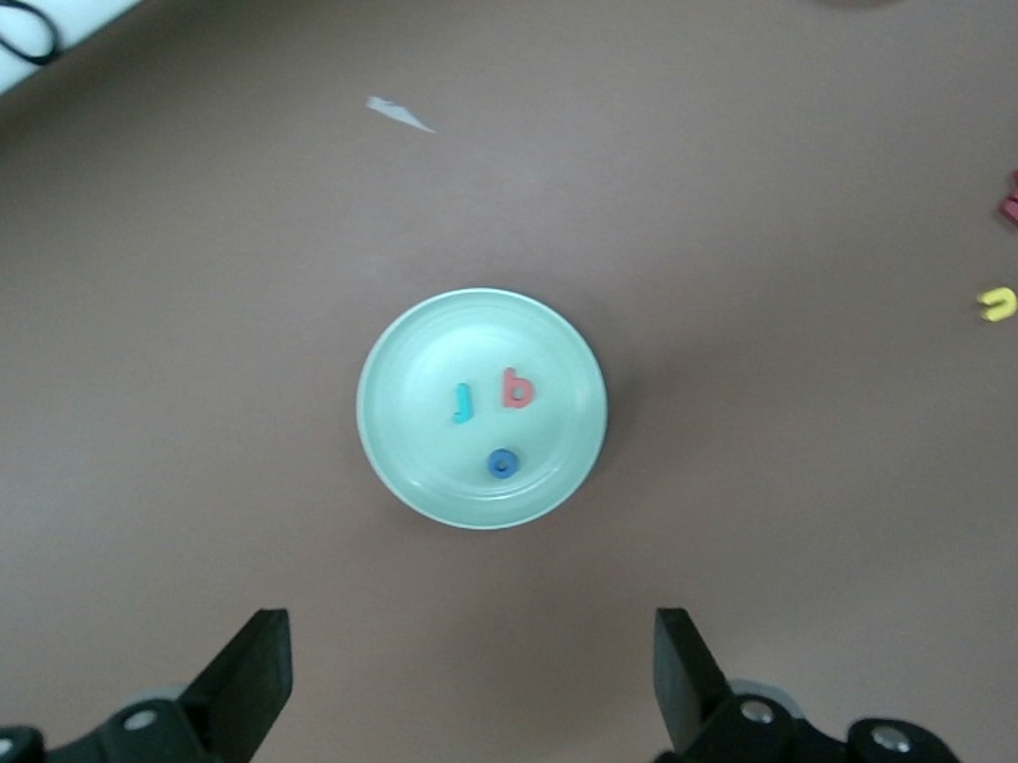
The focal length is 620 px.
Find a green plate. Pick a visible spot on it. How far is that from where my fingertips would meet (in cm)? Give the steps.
Where the fingertips would meet: pixel (475, 621), depth ≈ 16.4 cm
Green plate: pixel (482, 401), depth ≈ 51.1 cm
Forward = object depth - fingertip depth = 51.1 - 16.4 = 34.7 cm
Right of the fingertips ≈ -1.5 cm
Down from the fingertips ≈ -5.2 cm
Total distance = √(forward² + right² + down²) = √(34.7² + (-1.5)² + (-5.2)²) = 35.1 cm
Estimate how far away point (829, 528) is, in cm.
53.5
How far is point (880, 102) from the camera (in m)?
0.471
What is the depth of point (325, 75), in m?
0.469
